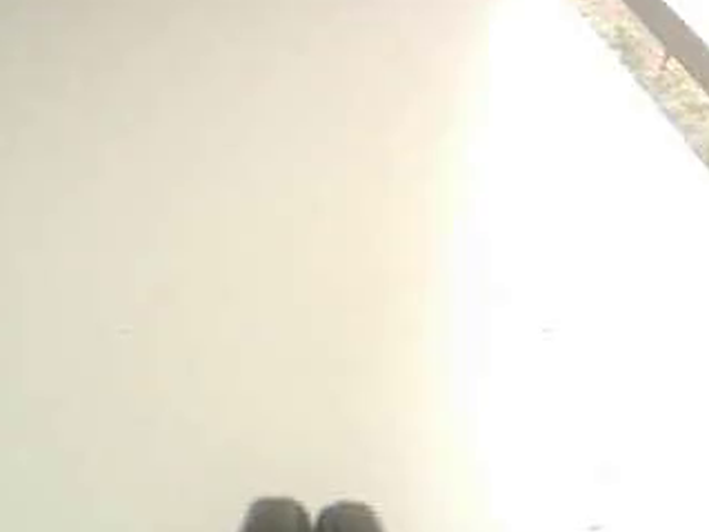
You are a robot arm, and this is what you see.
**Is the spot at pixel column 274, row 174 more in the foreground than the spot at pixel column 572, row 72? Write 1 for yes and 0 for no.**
1

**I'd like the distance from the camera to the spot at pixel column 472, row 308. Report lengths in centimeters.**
Around 41cm

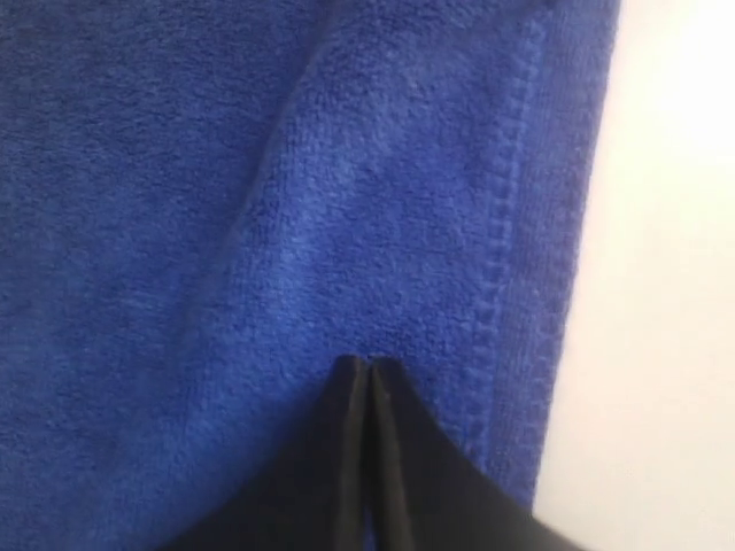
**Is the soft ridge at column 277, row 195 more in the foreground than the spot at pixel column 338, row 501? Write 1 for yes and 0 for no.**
0

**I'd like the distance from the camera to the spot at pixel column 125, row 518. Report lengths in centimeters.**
Around 11cm

